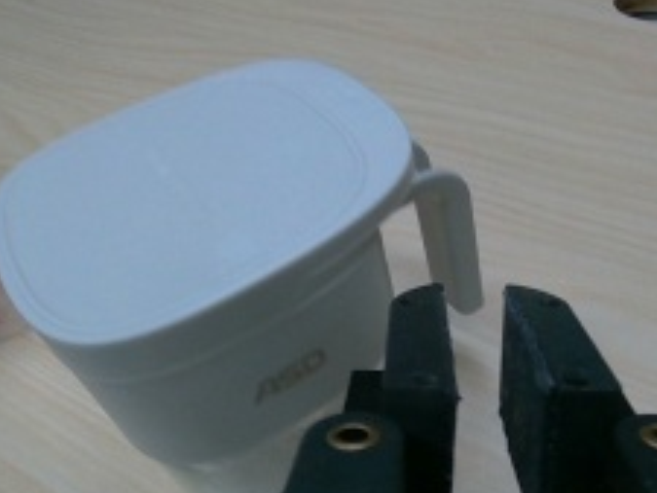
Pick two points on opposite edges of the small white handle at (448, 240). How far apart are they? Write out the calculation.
Physical size ≈ 1.6 cm
Opposite edges: (423, 246), (475, 234)
Size in pixels = √((475 − 423)² + (246 − 234)²) = 53 px
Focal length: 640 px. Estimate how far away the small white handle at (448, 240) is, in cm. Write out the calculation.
Depth = focal length × physical size / size in pixels = 640 × 1.6 / 53 = 19.3 cm
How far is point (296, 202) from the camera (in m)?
0.132
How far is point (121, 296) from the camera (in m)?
0.119
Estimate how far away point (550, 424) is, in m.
0.077
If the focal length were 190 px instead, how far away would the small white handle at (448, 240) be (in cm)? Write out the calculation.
Depth = focal length × physical size / size in pixels = 190 × 1.6 / 53 = 5.7 cm
